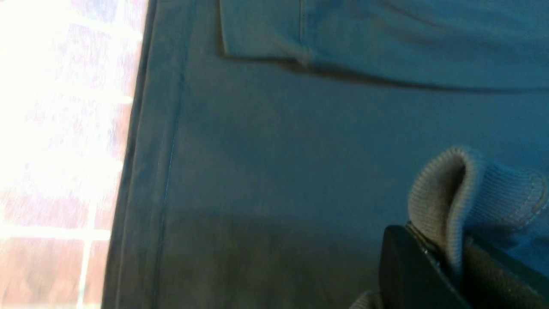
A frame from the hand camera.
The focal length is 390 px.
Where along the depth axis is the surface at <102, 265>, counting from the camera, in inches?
8.5 in
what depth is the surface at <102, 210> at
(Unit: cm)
21.9 cm
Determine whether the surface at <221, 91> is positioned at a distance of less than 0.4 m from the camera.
Yes
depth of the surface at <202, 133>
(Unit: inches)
9.2 in
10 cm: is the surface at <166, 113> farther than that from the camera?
Yes
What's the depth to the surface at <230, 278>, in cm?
22.9 cm
